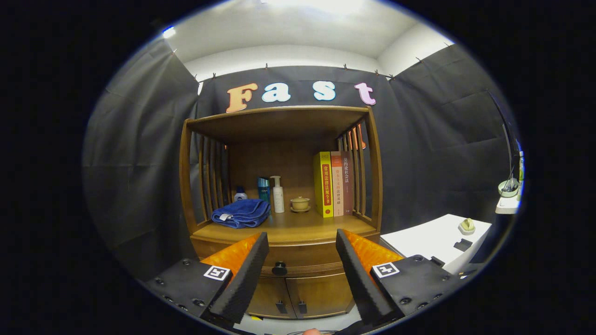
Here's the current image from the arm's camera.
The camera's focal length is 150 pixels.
Compare the drawer knob @ [279, 269] with the spot at [404, 98]: which one is closer to the camera?
A: the spot at [404, 98] B: the drawer knob @ [279, 269]
Answer: B
Along the viewing direction, how far away is the spot at [252, 205]?
A: 51.7 cm B: 85.4 cm C: 31.3 cm
Answer: A
Please tell me the depth of the shut drawer @ [298, 266] as seen from the camera.
A: 94.6 cm B: 155.3 cm C: 35.1 cm D: 57.7 cm
Answer: C
the spot at [345, 103] vs the spot at [239, 237], which is further away
A: the spot at [345, 103] B: the spot at [239, 237]
Answer: A
I need to know: is the spot at [337, 169] nearer the camera than the spot at [301, 278] is?
A: No B: Yes
Answer: A
What's the depth to the spot at [323, 146]?
A: 46.9 cm B: 74.7 cm
Answer: B
How far would I have to move to get from the shut drawer @ [298, 266] to the drawer knob @ [279, 269] in a straight line?
A: 3.8 cm B: 5.8 cm
Answer: B
If you measured straight from the spot at [239, 237] to the spot at [323, 146] with a ruler, what would you get?
A: 88.9 cm B: 59.7 cm C: 197.3 cm D: 132.4 cm
Answer: B
